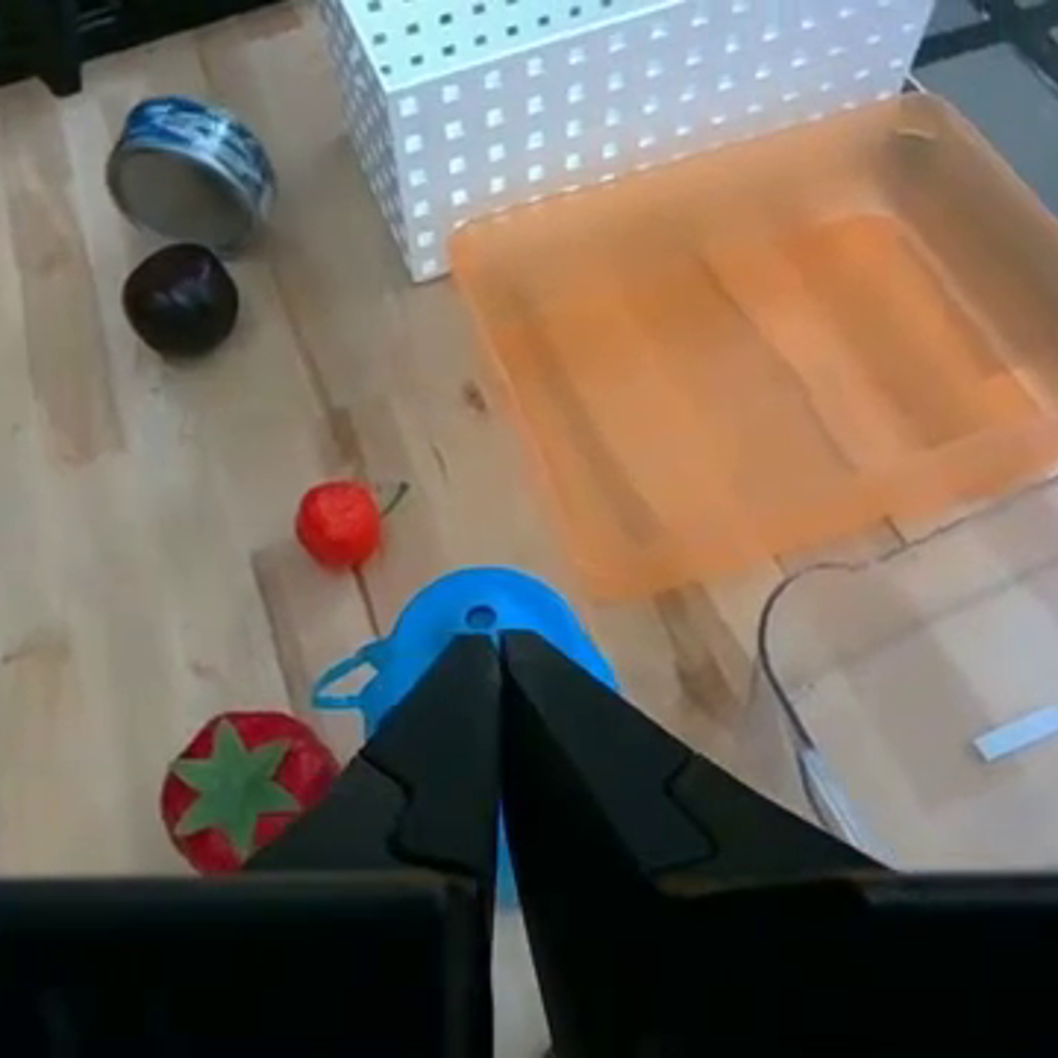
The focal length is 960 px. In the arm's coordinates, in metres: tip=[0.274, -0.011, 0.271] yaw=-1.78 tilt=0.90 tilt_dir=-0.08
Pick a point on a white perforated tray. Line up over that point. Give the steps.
White perforated tray: at (521, 98)
Where the gripper would land: (567, 959)
Gap right in the image ≈ 0.006 m (measured in the arm's xy plane; from this camera angle, the point appears left of the landing spot)
Gap up in the image ≈ 0.347 m
Image right, in the arm's axes = (cos(yaw), sin(yaw)) = (cos(-1.78), sin(-1.78)) = (-0.208, -0.978)
Image up, in the arm's axes = (-sin(yaw), cos(yaw)) = (0.978, -0.208)
Move = gap right * image right + gap up * image up = 0.006 * (-0.208, -0.978) + 0.347 * (0.978, -0.208) = (0.338, -0.078) m
New position = tip + move = (0.274, -0.011) + (0.338, -0.078) = (0.612, -0.089) m
Length of the move = sqrt(0.338^2 + (-0.078)^2) = 0.347 m
Lined up to begin with (within 0.02 m)? 0.347 >= 0.02, so no
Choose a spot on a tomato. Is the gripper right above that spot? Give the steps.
Tomato: at (254, 774)
Where the gripper would land: (567, 959)
Gap right in the image ≈ -0.103 m
Gap up in the image ≈ 0.054 m
Image right, in the arm's axes = (cos(yaw), sin(yaw)) = (cos(-1.78), sin(-1.78)) = (-0.208, -0.978)
Image up, in the arm's axes = (-sin(yaw), cos(yaw)) = (0.978, -0.208)
Move = gap right * image right + gap up * image up = -0.103 * (-0.208, -0.978) + 0.054 * (0.978, -0.208) = (0.074, 0.090) m
New position = tip + move = (0.274, -0.011) + (0.074, 0.090) = (0.348, 0.079) m
Length of the move = sqrt(0.074^2 + 0.090^2) = 0.117 m
Lined up (within 0.02 m)? 0.117 >= 0.02, so no
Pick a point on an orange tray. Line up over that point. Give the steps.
Orange tray: at (815, 339)
Where the gripper would land: (567, 959)
Gap right in the image ≈ 0.142 m
Gap up in the image ≈ 0.280 m
Image right, in the arm's axes = (cos(yaw), sin(yaw)) = (cos(-1.78), sin(-1.78)) = (-0.208, -0.978)
Image up, in the arm's axes = (-sin(yaw), cos(yaw)) = (0.978, -0.208)
Move = gap right * image right + gap up * image up = 0.142 * (-0.208, -0.978) + 0.280 * (0.978, -0.208) = (0.244, -0.197) m
New position = tip + move = (0.274, -0.011) + (0.244, -0.197) = (0.518, -0.208) m
Length of the move = sqrt(0.244^2 + (-0.197)^2) = 0.314 m
Lined up to begin with (within 0.02 m)? 0.314 >= 0.02, so no
